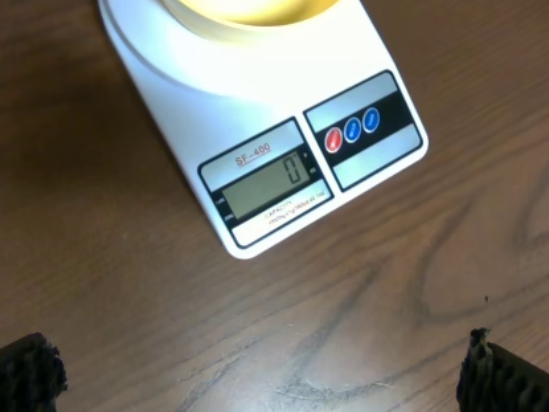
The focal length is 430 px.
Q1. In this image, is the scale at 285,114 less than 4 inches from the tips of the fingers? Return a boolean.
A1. false

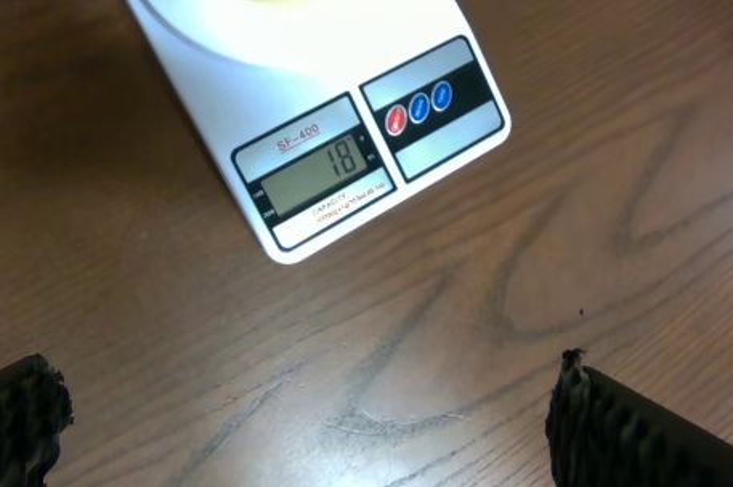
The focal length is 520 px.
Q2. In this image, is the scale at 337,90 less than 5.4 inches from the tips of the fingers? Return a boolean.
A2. false

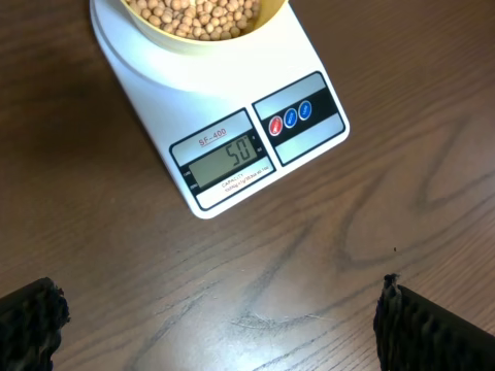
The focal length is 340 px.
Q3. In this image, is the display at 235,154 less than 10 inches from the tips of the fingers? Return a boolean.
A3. true

